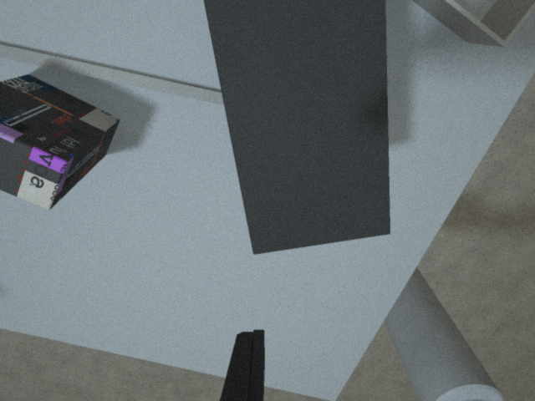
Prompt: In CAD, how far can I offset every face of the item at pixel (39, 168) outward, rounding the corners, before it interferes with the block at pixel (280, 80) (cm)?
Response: 9.7

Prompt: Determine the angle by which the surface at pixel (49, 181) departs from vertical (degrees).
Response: 90

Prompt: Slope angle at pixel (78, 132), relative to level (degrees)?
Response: 90

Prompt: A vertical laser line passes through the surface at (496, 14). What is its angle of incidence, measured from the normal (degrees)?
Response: 90

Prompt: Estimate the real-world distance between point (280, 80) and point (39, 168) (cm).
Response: 14.7

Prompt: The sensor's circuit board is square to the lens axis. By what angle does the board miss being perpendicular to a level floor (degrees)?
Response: 65

